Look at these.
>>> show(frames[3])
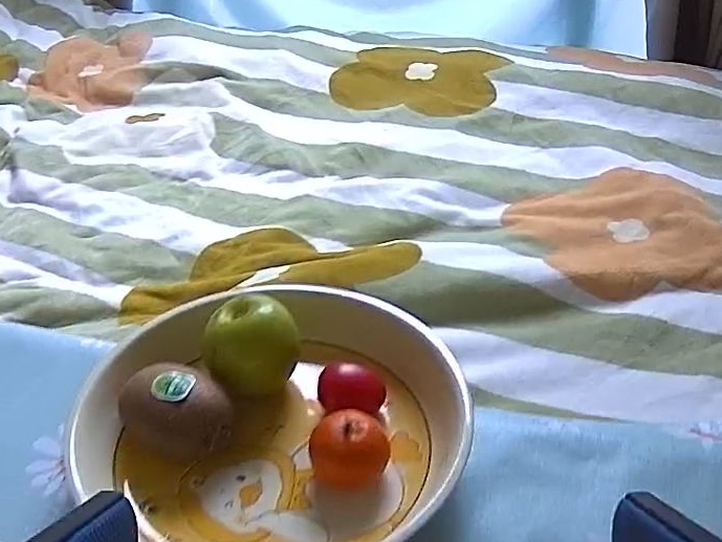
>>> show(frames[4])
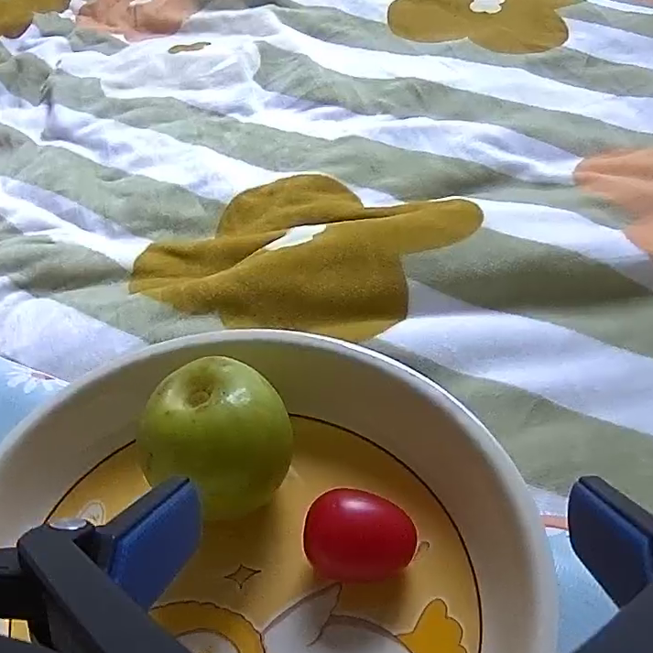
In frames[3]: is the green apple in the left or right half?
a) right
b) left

b) left

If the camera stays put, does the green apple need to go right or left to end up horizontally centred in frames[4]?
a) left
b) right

b) right

